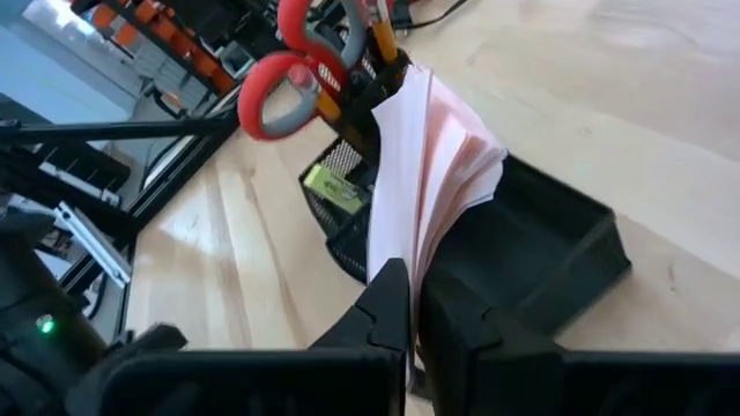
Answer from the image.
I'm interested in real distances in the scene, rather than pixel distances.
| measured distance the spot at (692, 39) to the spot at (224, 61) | 2084 millimetres |
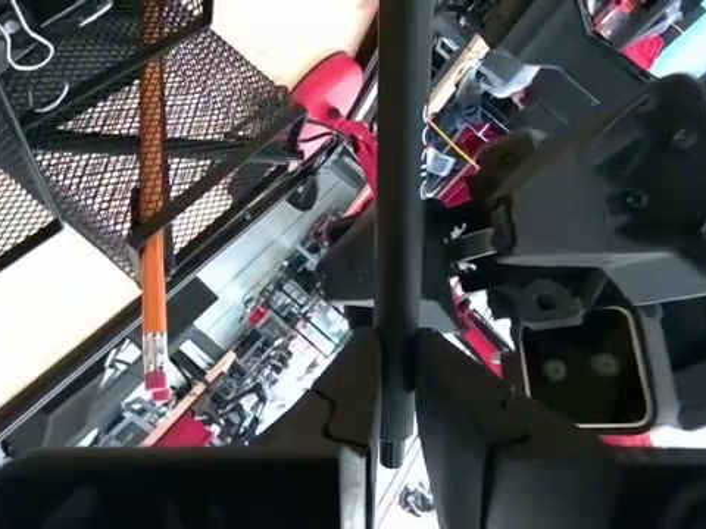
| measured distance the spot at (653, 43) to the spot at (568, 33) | 1950 millimetres |
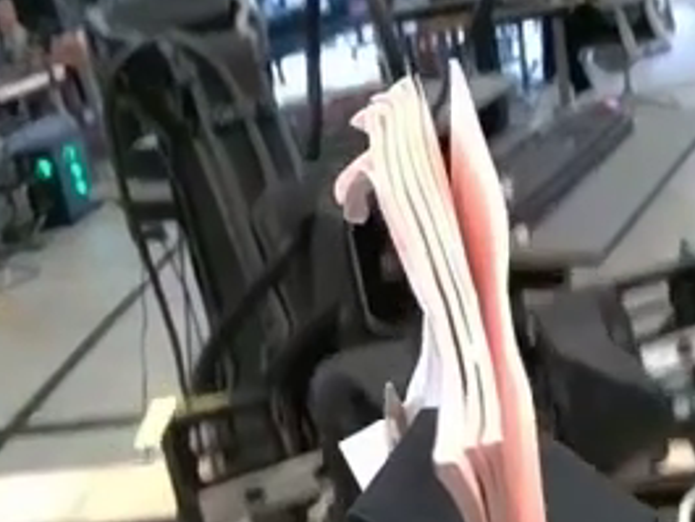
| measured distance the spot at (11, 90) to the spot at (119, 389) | 2524 millimetres |
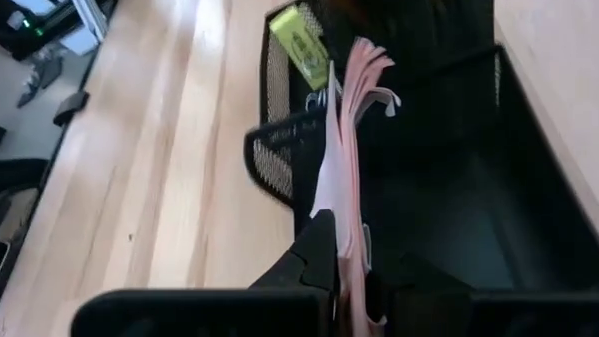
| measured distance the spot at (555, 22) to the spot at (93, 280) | 326 millimetres |
